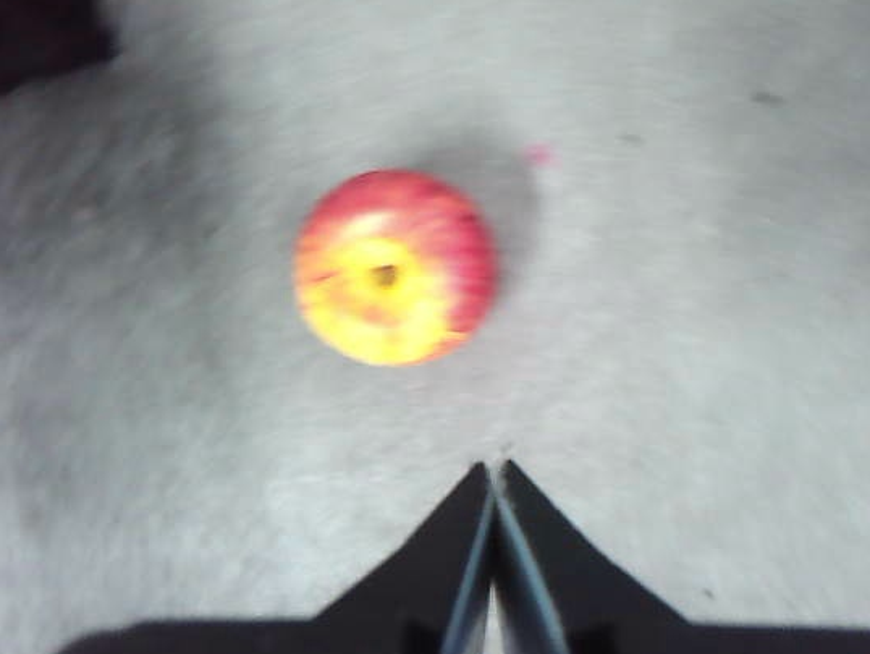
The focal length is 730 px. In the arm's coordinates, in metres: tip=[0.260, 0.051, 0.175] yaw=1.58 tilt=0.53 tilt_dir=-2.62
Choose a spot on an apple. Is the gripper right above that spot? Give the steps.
Apple: at (395, 267)
Spot straight below the gripper: (612, 439)
Offset right in the picture ≈ -0.068 m
Offset up in the picture ≈ 0.062 m
Picture right, in the arm's axes = (cos(yaw), sin(yaw)) = (cos(1.58), sin(1.58)) = (-0.009, 1.000)
Picture up, in the arm's axes = (-sin(yaw), cos(yaw)) = (-1.000, -0.009)
Move = offset right × picture right + offset up × picture up = -0.068 × (-0.009, 1.000) + 0.062 × (-1.000, -0.009) = (-0.061, -0.069) m
Target = tip + move = (0.260, 0.051) + (-0.061, -0.069) = (0.199, -0.018) m
Length of the move = √((-0.061)² + (-0.069)²) = 0.092 m
Lined up (within 0.02 m)? 0.092 ≥ 0.02, so no
